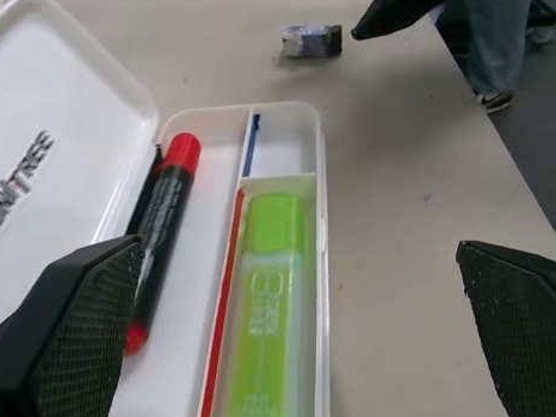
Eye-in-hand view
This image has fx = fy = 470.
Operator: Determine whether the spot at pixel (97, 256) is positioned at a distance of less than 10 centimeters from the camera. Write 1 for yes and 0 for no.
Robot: 1
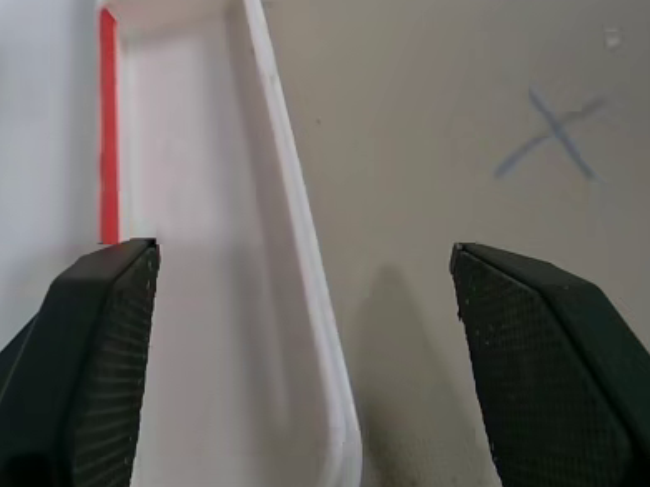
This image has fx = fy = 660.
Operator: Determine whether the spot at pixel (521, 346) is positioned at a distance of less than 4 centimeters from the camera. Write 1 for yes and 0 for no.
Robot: 0
